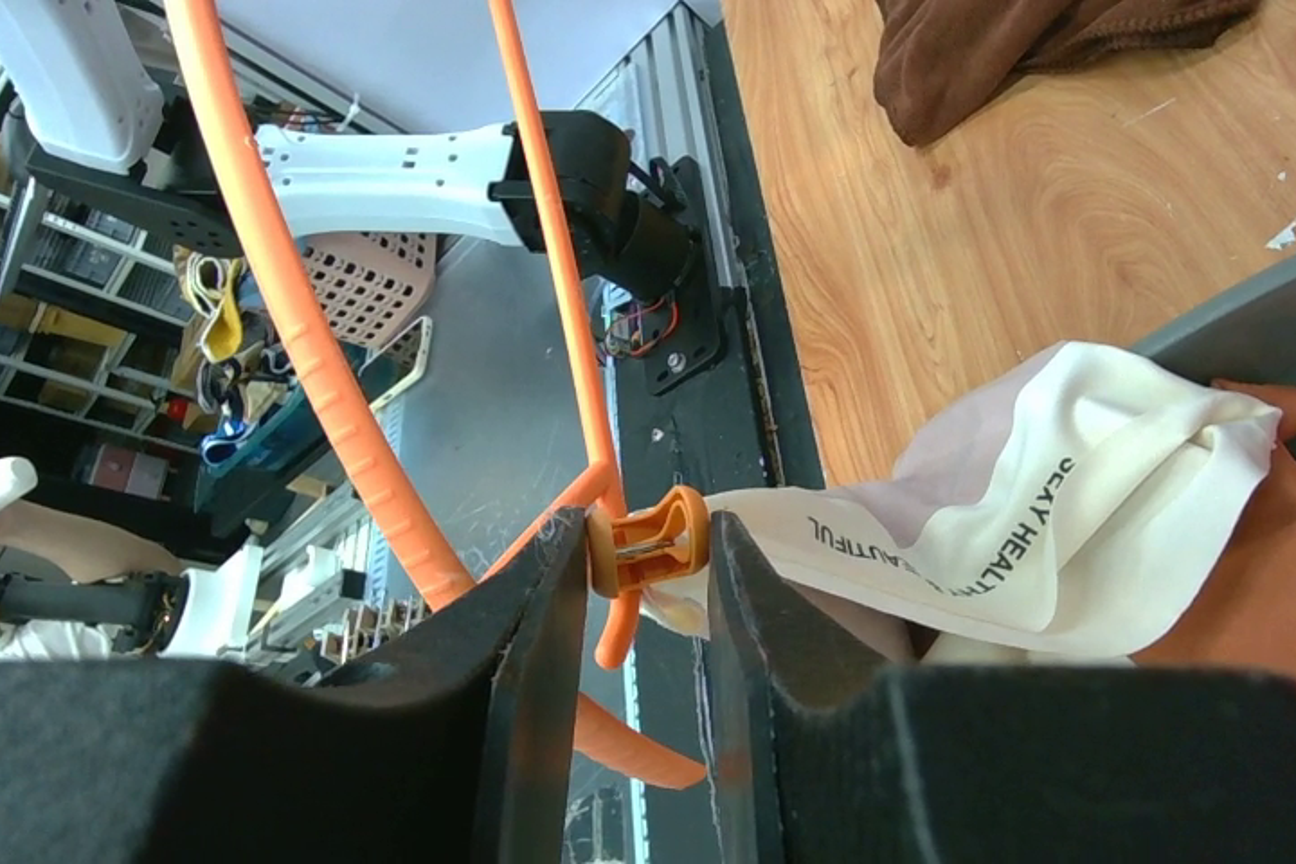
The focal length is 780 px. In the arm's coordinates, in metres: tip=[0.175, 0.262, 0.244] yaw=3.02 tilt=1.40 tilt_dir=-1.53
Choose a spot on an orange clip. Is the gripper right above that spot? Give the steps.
Orange clip: at (648, 548)
Where the gripper would land: (651, 528)
Gap right in the picture ~ -0.001 m
Gap up in the picture ~ -0.004 m
Picture right, in the arm's axes = (cos(yaw), sin(yaw)) = (cos(3.02), sin(3.02)) = (-0.993, 0.121)
Picture up, in the arm's axes = (-sin(yaw), cos(yaw)) = (-0.121, -0.993)
Move = gap right * picture right + gap up * picture up = -0.001 * (-0.993, 0.121) + (-0.004) * (-0.121, -0.993) = (0.001, 0.004) m
Goal = tip + move = (0.175, 0.262) + (0.001, 0.004) = (0.176, 0.266) m
Length of the move = sqrt(0.001**2 + 0.004**2) = 0.004 m
Lined up (within 0.02 m)? 0.004 < 0.02, so yes
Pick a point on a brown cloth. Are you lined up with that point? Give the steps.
Brown cloth: at (956, 44)
Where the gripper would land: (651, 528)
Gap right in the picture ~ 0.019 m
Gap up in the picture ~ 0.323 m
Picture right, in the arm's axes = (cos(yaw), sin(yaw)) = (cos(3.02), sin(3.02)) = (-0.993, 0.121)
Picture up, in the arm's axes = (-sin(yaw), cos(yaw)) = (-0.121, -0.993)
Move = gap right * picture right + gap up * picture up = 0.019 * (-0.993, 0.121) + 0.323 * (-0.121, -0.993) = (-0.058, -0.318) m
Goal = tip + move = (0.175, 0.262) + (-0.058, -0.318) = (0.117, -0.056) m
Length of the move = sqrt((-0.058)**2 + (-0.318)**2) = 0.323 m
Lined up (within 0.02 m)? 0.323 >= 0.02, so no
